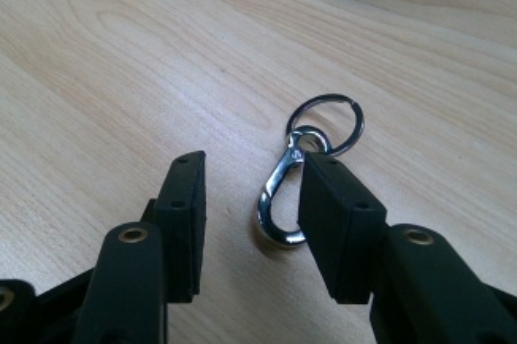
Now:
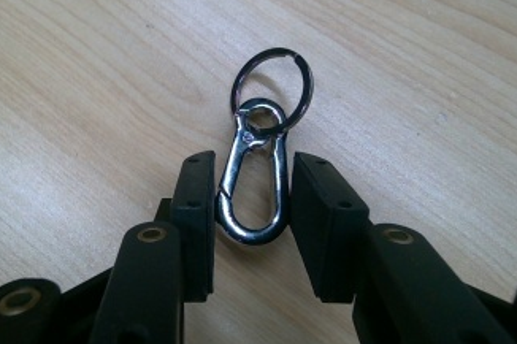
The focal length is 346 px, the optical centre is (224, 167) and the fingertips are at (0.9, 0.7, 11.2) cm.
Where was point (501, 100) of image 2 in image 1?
out of view
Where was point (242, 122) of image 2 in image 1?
[294, 142]
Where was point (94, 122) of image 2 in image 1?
[176, 141]
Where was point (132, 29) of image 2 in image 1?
[210, 73]
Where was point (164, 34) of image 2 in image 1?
[236, 77]
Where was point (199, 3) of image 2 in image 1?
[264, 57]
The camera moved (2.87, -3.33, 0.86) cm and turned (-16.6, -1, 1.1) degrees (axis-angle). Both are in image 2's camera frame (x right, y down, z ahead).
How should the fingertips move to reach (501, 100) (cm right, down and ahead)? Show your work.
Same point in image 1: out of view, so can't triangulate
Depth ≈ 12.4 cm
Right of the camera ≈ 10.1 cm
Down from the camera ≈ -2.4 cm
Offset = (right, down, depth) − fingertips = (10.1, -2.4, 12.4) − (0.9, 0.7, 11.2) = (9.2, -3.1, 1.2) cm
Between the fingers? no
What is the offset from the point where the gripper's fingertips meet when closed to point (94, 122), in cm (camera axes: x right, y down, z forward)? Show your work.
Same point in image 1: (176, 141)
Lens distortion: small
Corrected for the turn = (176, 141) rotated by (16.6, 1, -1.1) degrees = (178, 36)
Disparity in y = 36 − 122 = -86 px
Pixels from centre = 36 − 167 = -131 px
Depth = (focal length × move down − pixels from centre × move ahead) / disparity = (346 × (-3.33) − (-131) × 0.86) / (-86) = (-1152.18 − (-112.66)) / (-86) = -1039.52 / (-86) = 12.1 cm
Right of the camera = (x − centre x) × depth / focal length = (94 − 224) × 12.1 / 346 = -4.5 cm
Down from the camera = (y − centre y) × depth / focal length = (122 − 167) × 12.1 / 346 = -1.6 cm
Offset = (right, down, depth) − fingertips = (-4.5, -1.6, 12.1) − (0.9, 0.7, 11.2) = (-5.4, -2.3, 0.9) cm
Between the fingers? no
